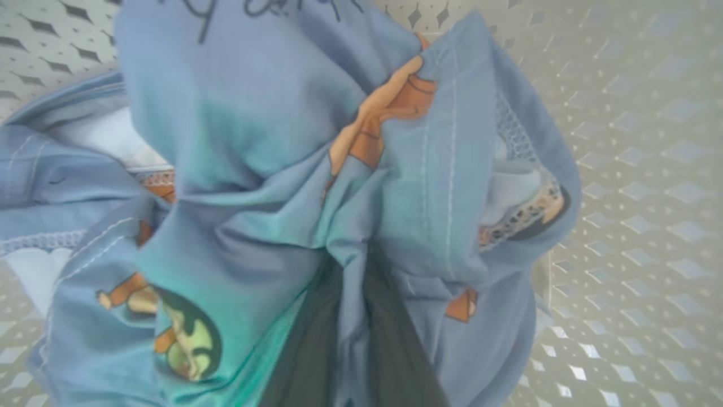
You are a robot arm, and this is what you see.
The point at (659, 218) sits 13.1 centimetres from the camera.
A string stretched from the point at (615, 32) to the cream basket at (621, 170) would measure 6.4 centimetres.
Measured from the camera, the point at (581, 72) is 12.7 centimetres away.
In camera coordinates, the cream basket at (621, 170) has a depth of 13.4 centimetres.
The distance between the lens and the point at (615, 32) is 12.0 centimetres.
The point at (599, 221) has a depth from the camera of 14.2 centimetres.
